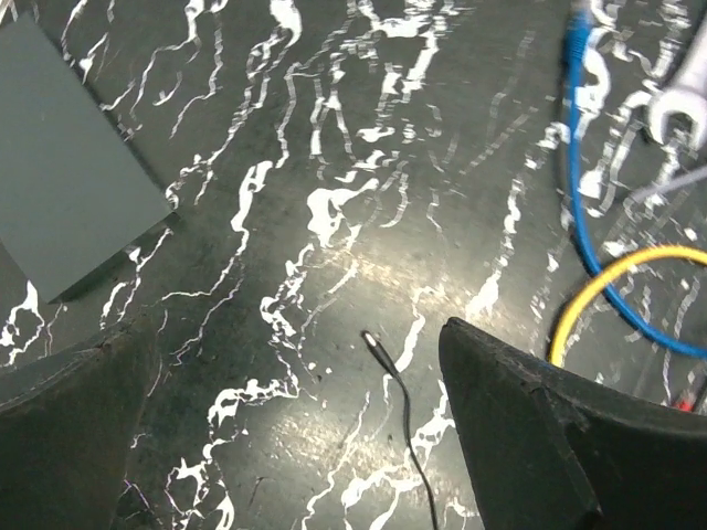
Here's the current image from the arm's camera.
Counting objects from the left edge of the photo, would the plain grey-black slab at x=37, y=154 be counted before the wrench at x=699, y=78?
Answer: yes
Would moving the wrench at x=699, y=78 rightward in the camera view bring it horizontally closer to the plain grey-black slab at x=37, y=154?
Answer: no
